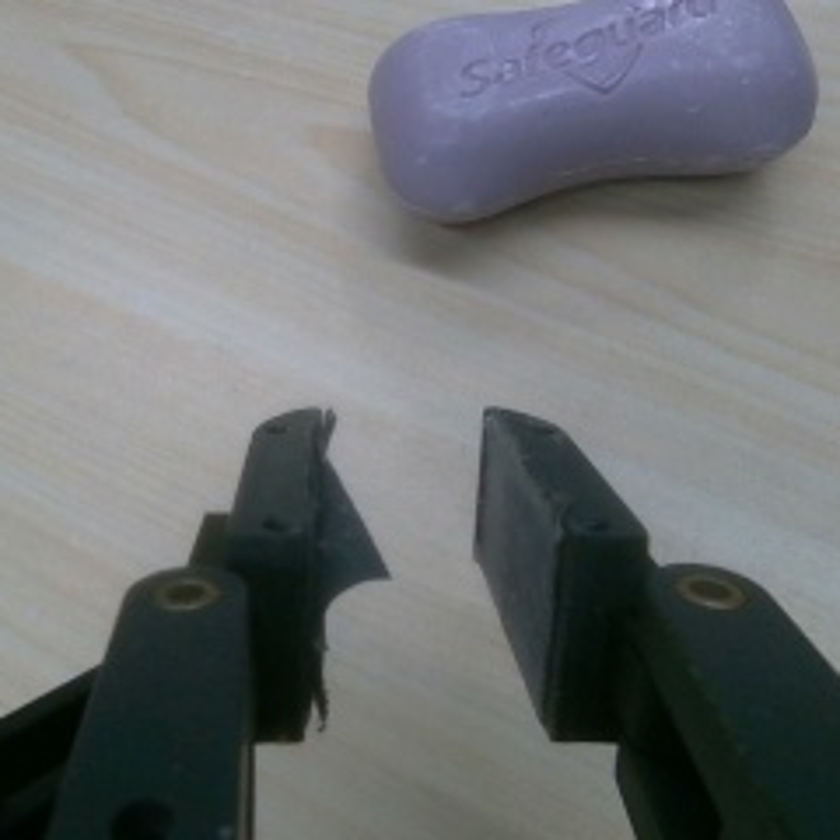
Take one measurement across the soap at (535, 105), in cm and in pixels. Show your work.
Actual size ~ 8.7 cm
Endpoints: (377, 135), (810, 55)
Size in the image = sqrt((810 - 377)**2 + (135 - 55)**2) = 440 px
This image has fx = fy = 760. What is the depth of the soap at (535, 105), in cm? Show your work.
Distance = focal length * actual size / size in the image = 760 * 8.7 / 440 = 15.0 cm
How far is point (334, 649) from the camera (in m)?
0.15
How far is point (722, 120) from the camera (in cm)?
15.2
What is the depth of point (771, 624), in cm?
6.7
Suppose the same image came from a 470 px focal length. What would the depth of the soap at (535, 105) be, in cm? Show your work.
Distance = focal length * actual size / size in the image = 470 * 8.7 / 440 = 9.3 cm
